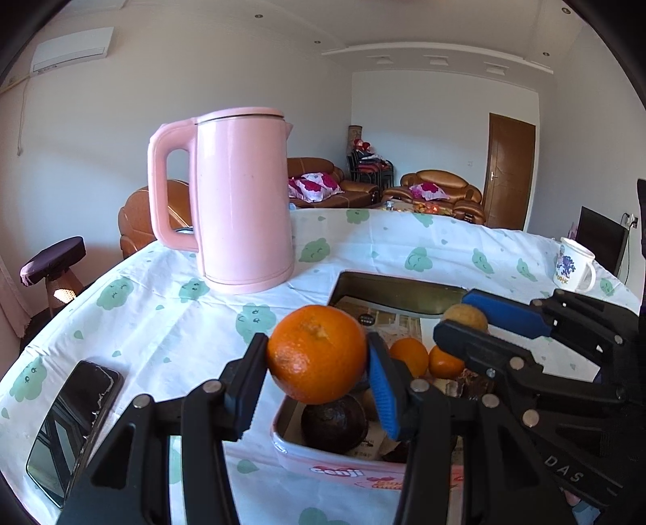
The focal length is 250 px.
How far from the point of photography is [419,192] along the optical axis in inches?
123.08

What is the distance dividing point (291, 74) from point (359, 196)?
206.0cm

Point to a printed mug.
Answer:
(573,264)

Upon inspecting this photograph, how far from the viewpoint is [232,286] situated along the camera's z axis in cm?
30.0

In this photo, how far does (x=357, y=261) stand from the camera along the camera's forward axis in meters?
0.39

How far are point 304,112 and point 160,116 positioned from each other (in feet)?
7.07

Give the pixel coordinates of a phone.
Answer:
(74, 428)

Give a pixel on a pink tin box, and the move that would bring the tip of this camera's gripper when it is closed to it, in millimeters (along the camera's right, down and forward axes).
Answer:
[335, 462], offset (9, 55, -37)

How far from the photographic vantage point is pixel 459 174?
339.6cm

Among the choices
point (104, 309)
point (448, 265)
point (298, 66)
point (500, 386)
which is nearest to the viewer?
point (500, 386)

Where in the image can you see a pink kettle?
[242, 198]

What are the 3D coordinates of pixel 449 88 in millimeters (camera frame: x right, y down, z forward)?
(2265, -3192, 2807)

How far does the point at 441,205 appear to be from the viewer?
2862 millimetres

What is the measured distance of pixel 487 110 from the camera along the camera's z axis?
2.62 meters

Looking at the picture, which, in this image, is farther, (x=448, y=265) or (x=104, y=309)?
(x=448, y=265)

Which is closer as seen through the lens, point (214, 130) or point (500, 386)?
point (500, 386)

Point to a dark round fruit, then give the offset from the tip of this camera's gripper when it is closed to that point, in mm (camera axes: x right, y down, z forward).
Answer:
[334, 422], offset (11, 52, -2)

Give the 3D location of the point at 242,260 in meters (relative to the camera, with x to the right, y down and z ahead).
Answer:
(-0.090, -0.019, 0.293)

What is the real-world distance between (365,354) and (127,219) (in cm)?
188.8

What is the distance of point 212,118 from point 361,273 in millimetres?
242

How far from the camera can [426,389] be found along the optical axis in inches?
2.84

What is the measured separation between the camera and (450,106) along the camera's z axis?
2.96 meters
